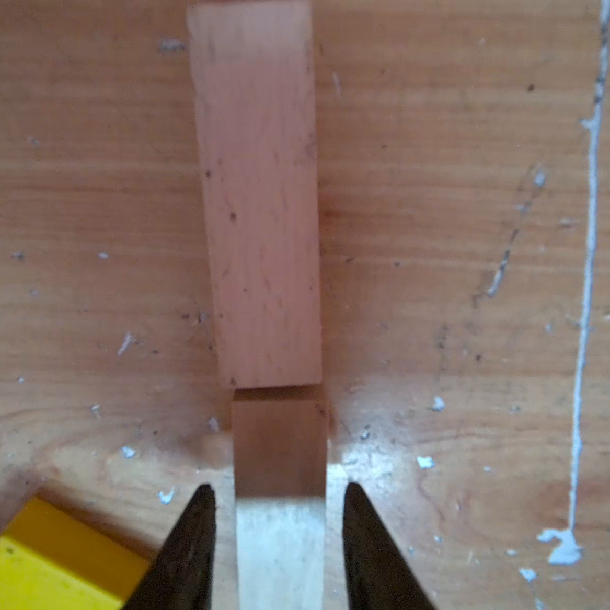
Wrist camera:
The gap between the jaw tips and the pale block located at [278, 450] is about 0.9 inches.
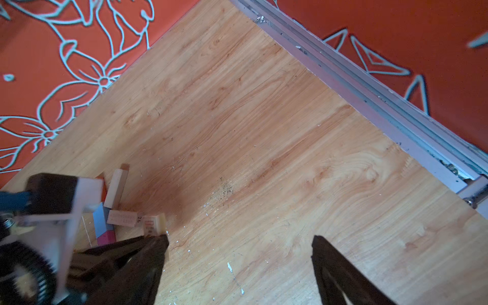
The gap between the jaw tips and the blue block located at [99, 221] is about 15.4 inches.
